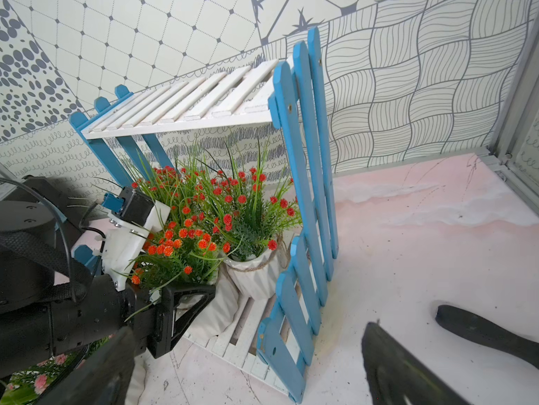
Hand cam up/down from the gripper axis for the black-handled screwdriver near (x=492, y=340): down
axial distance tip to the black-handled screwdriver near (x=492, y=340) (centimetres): 9.7
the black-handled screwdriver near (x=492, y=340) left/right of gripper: right
